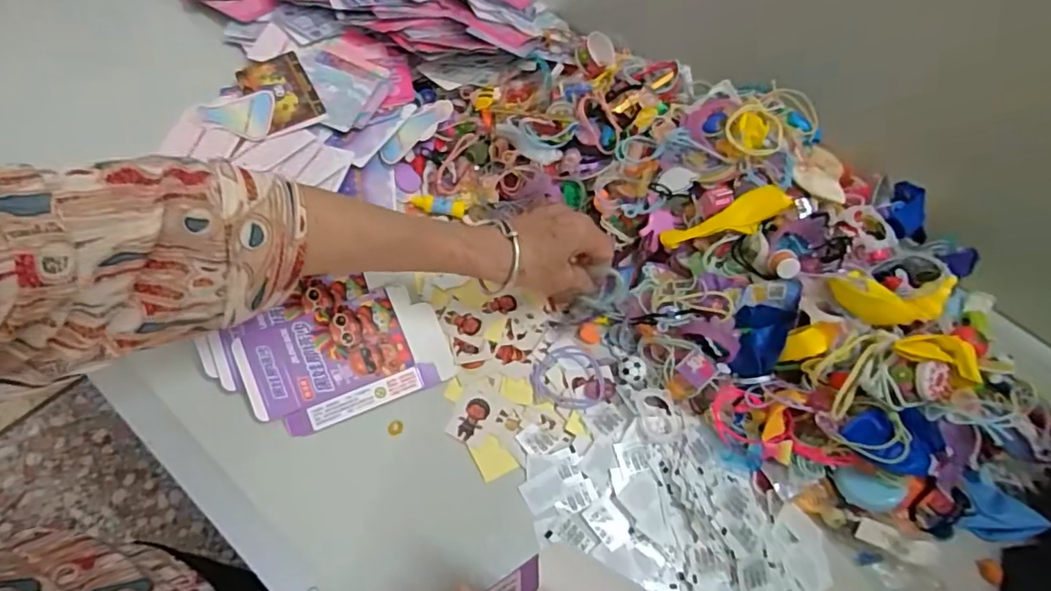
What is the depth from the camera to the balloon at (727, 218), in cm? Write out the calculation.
Edges: (667, 248), (785, 191)
Physical size parallel to the image plane: about 10.6 cm
Size in pixels = sqrt((785 - 667)^2 + (248 - 191)^2) = 131 px
Focal length: about 550 px
Distance from the camera = focal length * physical size / size in pixels = 550 * 10.6 / 131 = 44.5 cm
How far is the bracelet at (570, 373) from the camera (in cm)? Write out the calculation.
Edges: (530, 381), (610, 381)
Physical size parallel to the image plane: about 6.3 cm
Size in pixels = 610 - 530 = 80 px
Distance from the camera = focal length * physical size / size in pixels = 550 * 6.3 / 80 = 43.3 cm
